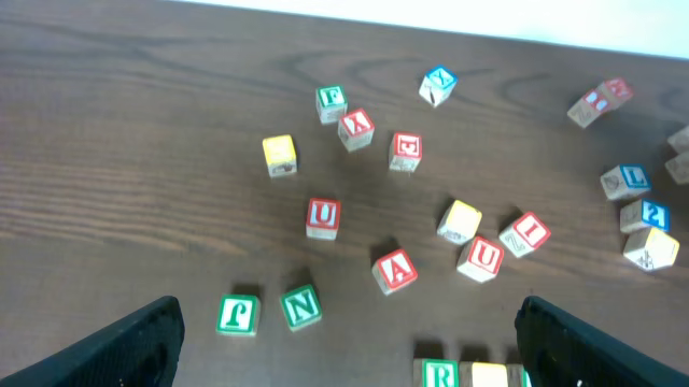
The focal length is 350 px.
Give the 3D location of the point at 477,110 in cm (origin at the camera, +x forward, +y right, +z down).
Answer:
(44.9, 16.7, -10.8)

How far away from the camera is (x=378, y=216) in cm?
37.3

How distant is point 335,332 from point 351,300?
3.3 cm

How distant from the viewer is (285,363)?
30.6 centimetres

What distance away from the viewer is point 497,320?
1.111ft

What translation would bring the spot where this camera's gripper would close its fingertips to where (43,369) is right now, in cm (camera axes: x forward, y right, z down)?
(-3.4, -5.3, -0.3)

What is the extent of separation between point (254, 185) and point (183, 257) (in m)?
0.099

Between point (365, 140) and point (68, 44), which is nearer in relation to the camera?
point (365, 140)

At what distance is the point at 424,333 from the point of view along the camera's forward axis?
32.7 centimetres

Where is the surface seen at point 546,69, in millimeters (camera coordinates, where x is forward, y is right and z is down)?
(493, 283, -177)

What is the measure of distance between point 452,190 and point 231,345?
274 mm

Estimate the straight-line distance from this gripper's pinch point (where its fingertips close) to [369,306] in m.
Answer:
0.250

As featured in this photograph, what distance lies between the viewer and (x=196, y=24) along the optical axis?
18.39 inches

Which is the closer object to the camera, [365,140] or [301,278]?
[301,278]

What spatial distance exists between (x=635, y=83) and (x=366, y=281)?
492mm

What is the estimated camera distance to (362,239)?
36.0 cm

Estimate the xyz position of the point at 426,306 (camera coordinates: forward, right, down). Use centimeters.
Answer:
(33.8, 7.7, 10.9)

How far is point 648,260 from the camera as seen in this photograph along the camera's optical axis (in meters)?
0.363

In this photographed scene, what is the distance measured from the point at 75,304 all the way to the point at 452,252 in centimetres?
35.8

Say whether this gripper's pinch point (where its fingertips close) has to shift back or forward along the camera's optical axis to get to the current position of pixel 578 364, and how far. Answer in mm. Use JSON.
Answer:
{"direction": "back", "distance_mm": 29}

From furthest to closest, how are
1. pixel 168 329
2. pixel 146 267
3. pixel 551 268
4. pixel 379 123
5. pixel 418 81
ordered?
1. pixel 418 81
2. pixel 379 123
3. pixel 551 268
4. pixel 146 267
5. pixel 168 329

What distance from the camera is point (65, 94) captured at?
400 mm

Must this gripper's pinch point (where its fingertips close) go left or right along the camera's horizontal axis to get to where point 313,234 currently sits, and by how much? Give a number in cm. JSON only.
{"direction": "left", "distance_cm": 3.2}

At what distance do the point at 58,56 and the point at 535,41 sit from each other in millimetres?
643

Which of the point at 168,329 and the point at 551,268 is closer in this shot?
the point at 168,329

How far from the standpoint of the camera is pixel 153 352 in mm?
85

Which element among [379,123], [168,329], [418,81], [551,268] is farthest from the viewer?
[418,81]
